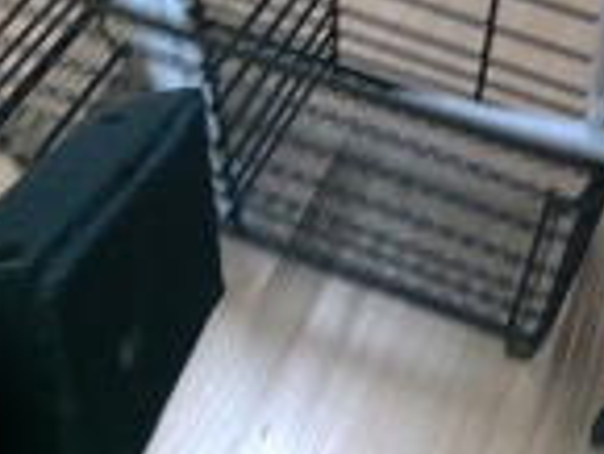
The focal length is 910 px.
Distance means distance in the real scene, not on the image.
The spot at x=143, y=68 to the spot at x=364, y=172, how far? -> 10.0 cm
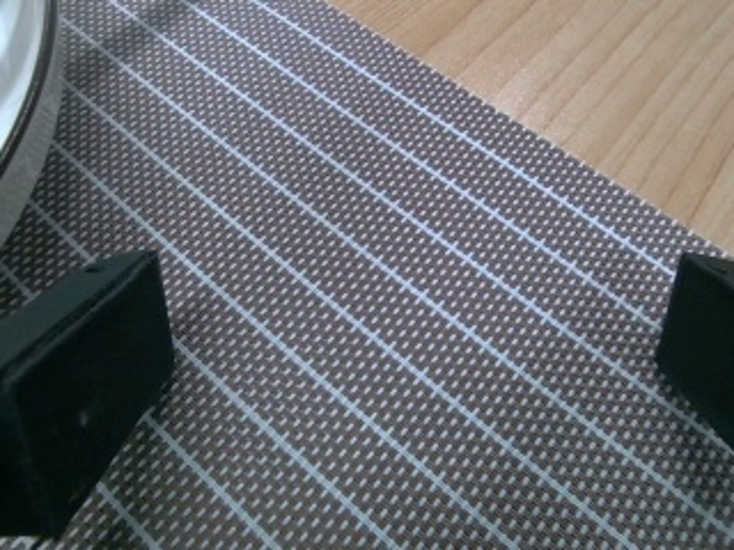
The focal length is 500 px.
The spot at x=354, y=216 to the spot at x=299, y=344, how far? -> 3.0 cm
